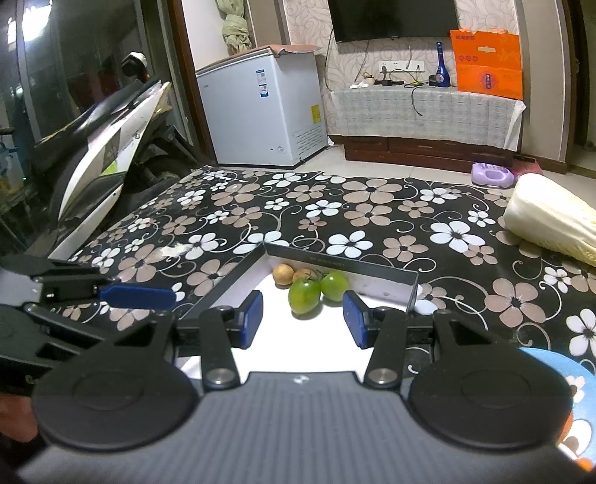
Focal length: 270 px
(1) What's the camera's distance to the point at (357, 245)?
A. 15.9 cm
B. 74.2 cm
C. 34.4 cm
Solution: C
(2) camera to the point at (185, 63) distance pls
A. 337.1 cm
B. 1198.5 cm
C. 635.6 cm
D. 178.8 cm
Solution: D
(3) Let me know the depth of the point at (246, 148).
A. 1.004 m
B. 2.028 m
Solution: B
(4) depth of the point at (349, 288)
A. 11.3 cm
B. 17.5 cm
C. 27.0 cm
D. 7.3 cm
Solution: C
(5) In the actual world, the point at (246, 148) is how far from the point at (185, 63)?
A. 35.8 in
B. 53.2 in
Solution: A
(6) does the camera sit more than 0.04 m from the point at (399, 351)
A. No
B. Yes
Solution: B
